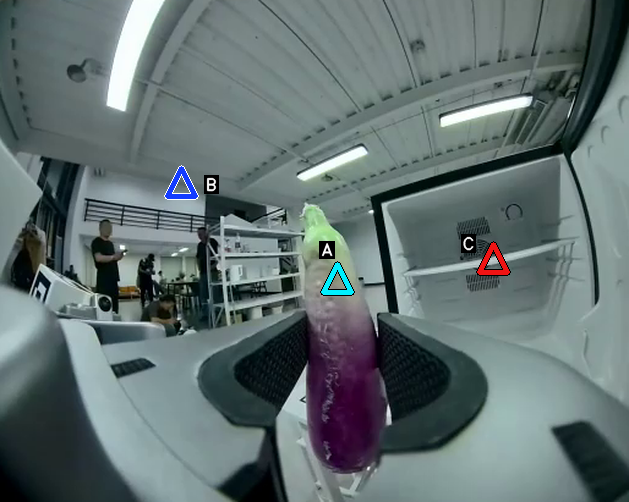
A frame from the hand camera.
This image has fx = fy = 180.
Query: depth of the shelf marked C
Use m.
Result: About 0.3 meters
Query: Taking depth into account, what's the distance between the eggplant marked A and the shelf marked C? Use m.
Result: About 0.4 meters
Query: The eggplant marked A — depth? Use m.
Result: About 0.1 meters
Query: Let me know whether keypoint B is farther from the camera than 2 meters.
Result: Yes
